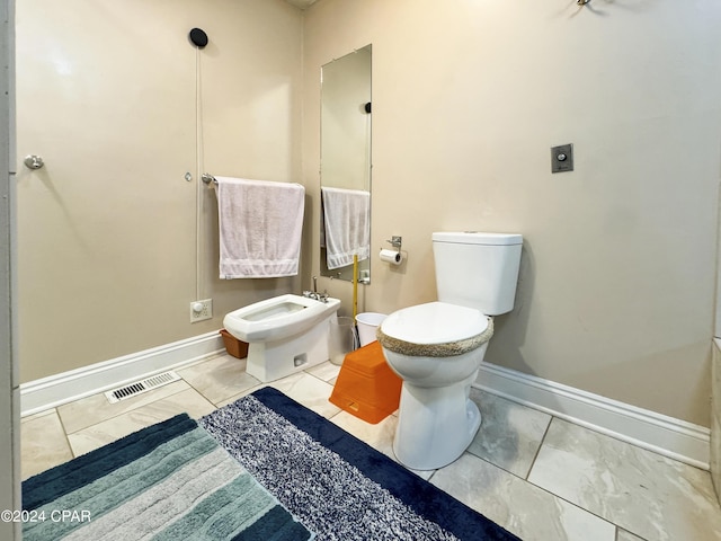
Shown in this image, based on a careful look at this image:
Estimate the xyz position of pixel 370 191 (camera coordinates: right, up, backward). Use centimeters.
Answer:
(6, 48, -194)

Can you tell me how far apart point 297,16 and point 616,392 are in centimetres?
280

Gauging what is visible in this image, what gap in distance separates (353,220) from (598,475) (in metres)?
1.64

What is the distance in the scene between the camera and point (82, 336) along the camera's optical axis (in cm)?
151

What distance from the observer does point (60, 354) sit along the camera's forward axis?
57.2 inches

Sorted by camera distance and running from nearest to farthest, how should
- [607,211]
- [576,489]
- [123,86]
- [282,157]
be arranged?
[576,489] < [607,211] < [123,86] < [282,157]

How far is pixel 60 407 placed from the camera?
1.43 m

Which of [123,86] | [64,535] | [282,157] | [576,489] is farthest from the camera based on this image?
[282,157]

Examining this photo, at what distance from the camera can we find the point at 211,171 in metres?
1.85

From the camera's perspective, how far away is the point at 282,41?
2117 millimetres

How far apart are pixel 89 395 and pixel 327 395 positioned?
43.9 inches

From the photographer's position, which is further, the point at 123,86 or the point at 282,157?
the point at 282,157

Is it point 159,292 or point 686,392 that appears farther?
point 159,292

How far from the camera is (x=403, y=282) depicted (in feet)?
6.04

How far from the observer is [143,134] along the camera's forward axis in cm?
161

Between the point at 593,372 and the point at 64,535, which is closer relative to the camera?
the point at 64,535

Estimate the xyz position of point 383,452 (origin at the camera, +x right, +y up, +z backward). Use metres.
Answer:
(0.08, -0.66, -1.18)

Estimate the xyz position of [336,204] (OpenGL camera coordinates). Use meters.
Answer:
(-0.16, 0.44, -2.13)

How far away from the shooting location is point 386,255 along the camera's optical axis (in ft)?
5.88

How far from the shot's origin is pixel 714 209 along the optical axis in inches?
41.9

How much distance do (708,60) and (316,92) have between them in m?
1.90

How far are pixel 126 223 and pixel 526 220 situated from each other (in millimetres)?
1896

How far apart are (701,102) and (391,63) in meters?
1.33
